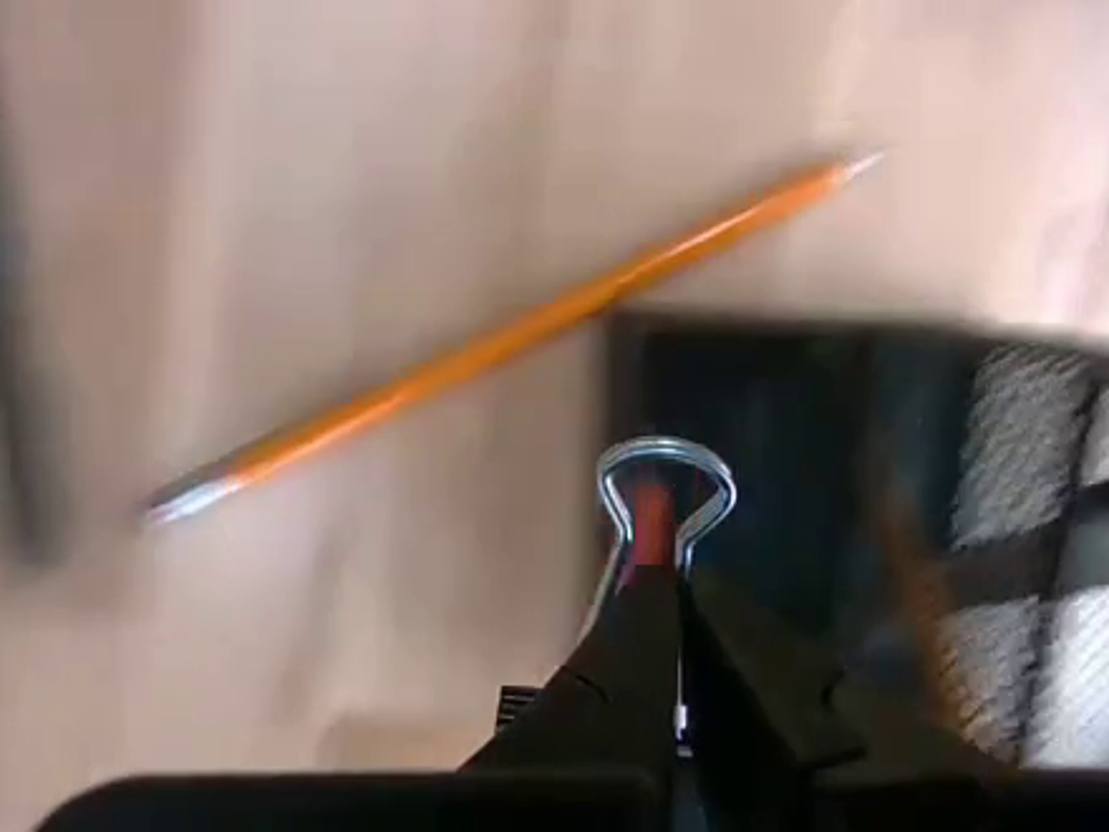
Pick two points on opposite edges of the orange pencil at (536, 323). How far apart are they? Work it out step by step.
Physical span ~ 18.1 cm
Endpoints: (152, 515), (869, 157)
Apparent span = sqrt((869 - 152)**2 + (515 - 157)**2) = 801 px
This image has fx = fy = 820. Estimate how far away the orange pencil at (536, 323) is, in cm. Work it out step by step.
Distance = focal length * physical span / apparent span = 820 * 18.1 / 801 = 18.5 cm
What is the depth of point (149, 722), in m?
0.187
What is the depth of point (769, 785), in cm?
6.6
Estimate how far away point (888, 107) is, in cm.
19.1
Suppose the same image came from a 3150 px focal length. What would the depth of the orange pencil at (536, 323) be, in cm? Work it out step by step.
Distance = focal length * physical span / apparent span = 3150 * 18.1 / 801 = 71.2 cm
